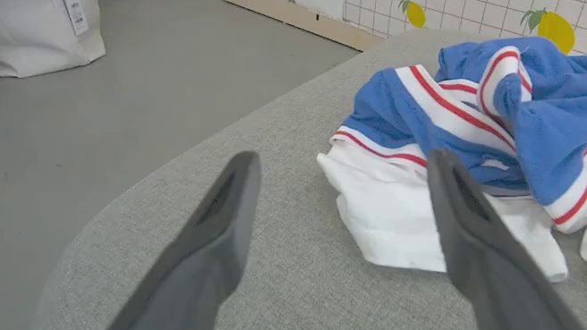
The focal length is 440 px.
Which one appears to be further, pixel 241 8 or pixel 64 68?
pixel 241 8

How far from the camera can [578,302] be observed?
21.2 cm

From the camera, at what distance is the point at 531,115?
0.690 ft

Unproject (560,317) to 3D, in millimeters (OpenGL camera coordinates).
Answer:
(40, -23, -64)

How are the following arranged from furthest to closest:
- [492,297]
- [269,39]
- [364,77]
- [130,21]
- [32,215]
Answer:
[130,21] > [269,39] > [32,215] > [364,77] > [492,297]

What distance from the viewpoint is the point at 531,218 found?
230mm

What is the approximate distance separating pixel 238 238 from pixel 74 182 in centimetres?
90.8

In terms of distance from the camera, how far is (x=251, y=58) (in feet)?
4.215

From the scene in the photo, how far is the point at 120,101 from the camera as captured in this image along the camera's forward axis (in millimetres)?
1123

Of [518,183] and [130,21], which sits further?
[130,21]

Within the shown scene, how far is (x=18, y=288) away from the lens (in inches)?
28.11

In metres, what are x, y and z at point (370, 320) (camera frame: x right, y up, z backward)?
(0.038, -0.077, -0.219)

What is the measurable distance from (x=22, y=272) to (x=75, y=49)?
0.698 m

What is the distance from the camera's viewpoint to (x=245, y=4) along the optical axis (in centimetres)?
151.8

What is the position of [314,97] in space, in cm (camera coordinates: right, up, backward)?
(1.9, 6.4, -39.9)

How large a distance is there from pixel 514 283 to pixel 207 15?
5.276ft

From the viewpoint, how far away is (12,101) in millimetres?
1142

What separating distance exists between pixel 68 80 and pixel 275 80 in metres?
0.563

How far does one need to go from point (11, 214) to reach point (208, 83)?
1.778 ft

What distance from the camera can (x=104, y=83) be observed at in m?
1.200

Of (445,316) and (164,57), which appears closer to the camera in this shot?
(445,316)

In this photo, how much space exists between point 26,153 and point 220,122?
16.35 inches

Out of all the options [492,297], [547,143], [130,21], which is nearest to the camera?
[492,297]
